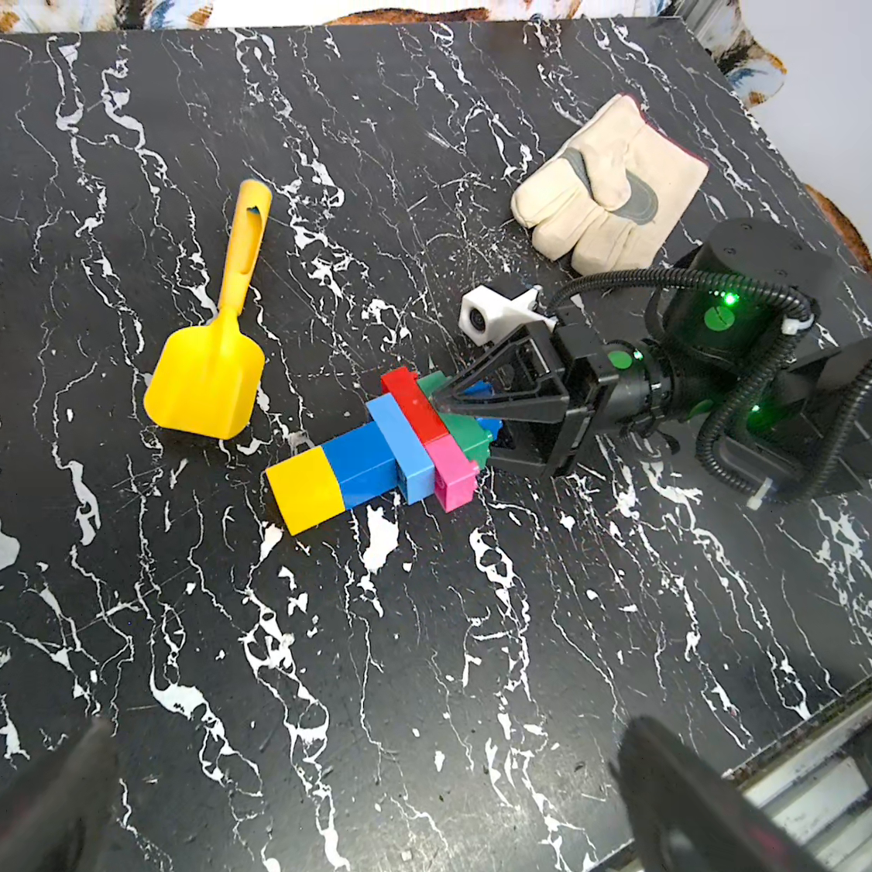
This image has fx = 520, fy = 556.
Check: the yellow toy shovel lies to the left of the end effector? Return a boolean.
True
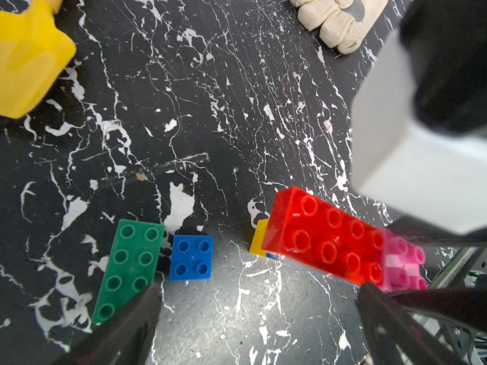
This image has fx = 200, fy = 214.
Check: the blue brick at (191, 264) lies to the left of the end effector? Return a boolean.
True
